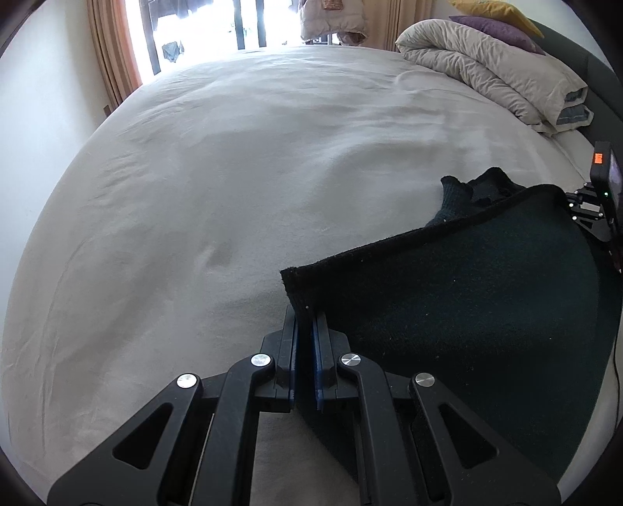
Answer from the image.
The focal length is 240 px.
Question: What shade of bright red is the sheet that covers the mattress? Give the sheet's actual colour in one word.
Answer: White

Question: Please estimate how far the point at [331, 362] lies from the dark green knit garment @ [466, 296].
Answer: about 11.9 cm

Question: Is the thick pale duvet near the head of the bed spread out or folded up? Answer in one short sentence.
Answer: The duvet is folded up.

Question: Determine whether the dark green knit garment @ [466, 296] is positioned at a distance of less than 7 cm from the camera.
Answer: no

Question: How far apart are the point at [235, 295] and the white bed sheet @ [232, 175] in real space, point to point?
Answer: about 11.6 cm

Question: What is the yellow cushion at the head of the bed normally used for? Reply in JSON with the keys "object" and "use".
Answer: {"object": "yellow cushion", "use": "resting or supporting the head or body"}

